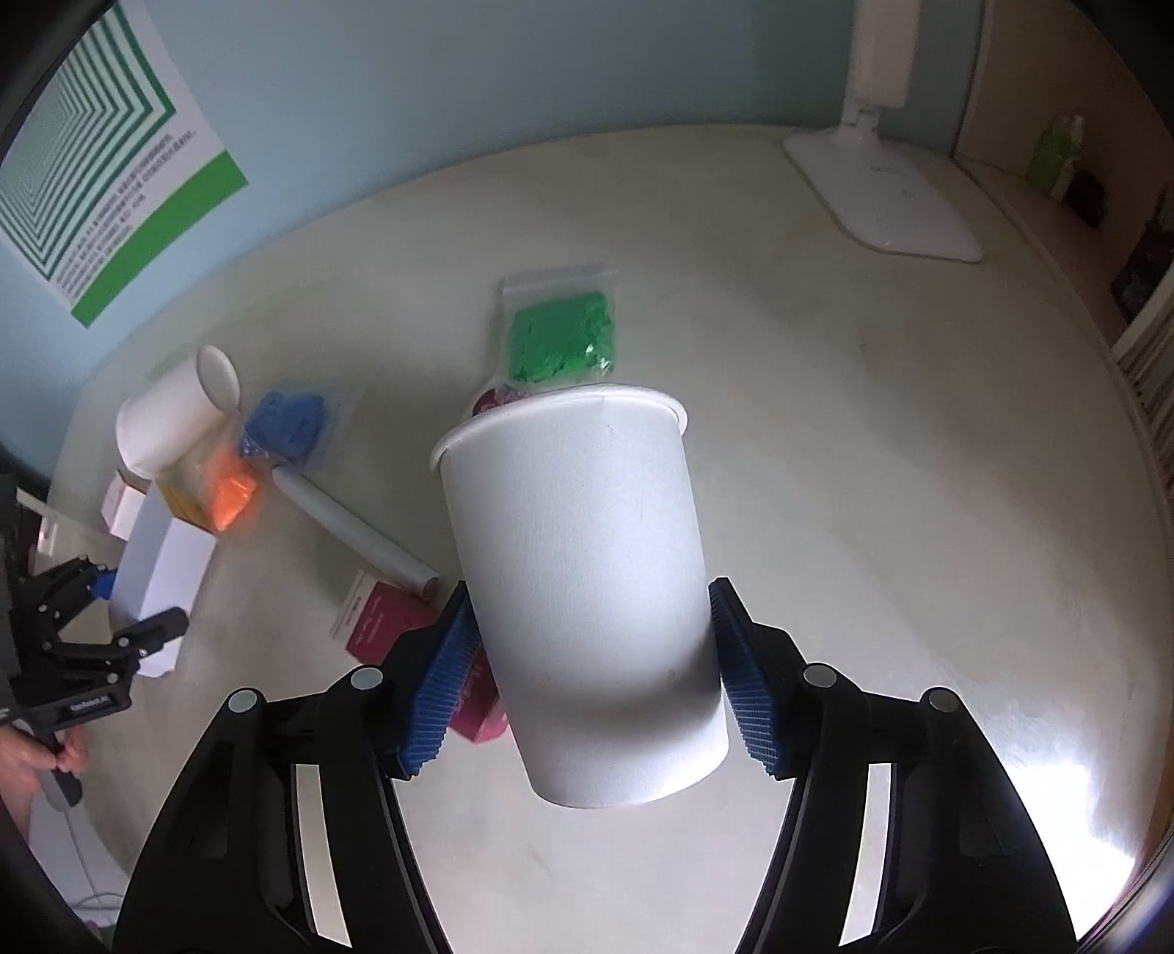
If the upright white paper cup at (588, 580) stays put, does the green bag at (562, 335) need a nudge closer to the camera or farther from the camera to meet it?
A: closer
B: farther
A

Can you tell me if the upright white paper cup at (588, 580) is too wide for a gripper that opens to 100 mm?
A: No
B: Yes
A

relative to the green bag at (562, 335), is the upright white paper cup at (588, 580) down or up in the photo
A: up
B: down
B

